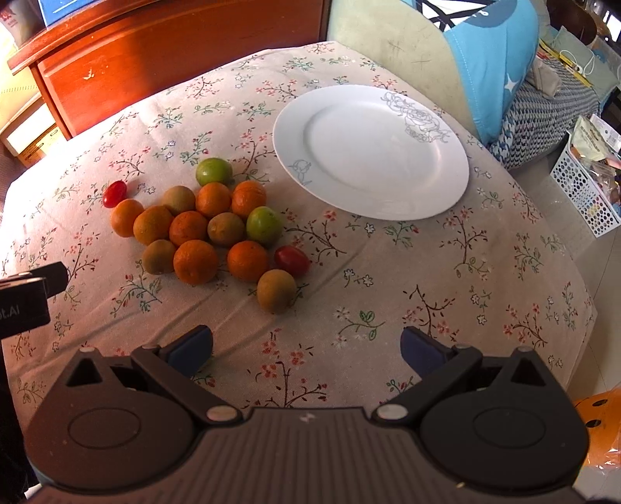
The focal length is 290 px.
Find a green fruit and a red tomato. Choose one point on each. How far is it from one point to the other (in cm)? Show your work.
Green fruit: pixel (264, 226), depth ≈ 20.0 cm
Red tomato: pixel (290, 258), depth ≈ 20.4 cm
Offset across the image ≈ 2.8 cm
Depth offset = 20.4 − 20.0 = 0.4 cm
Distance = √(offset across the image² + depth offset²) = √(2.8² + 0.4²) = 2.8 cm
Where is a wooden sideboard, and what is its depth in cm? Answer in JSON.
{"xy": [113, 53], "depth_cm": 23.2}
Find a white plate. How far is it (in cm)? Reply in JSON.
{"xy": [369, 151], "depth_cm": 27.0}
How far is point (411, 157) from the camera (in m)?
0.269
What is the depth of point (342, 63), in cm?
35.2
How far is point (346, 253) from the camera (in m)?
0.224
